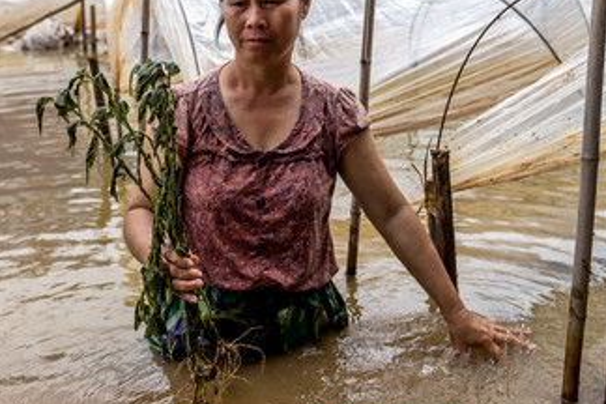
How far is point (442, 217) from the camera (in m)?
2.584
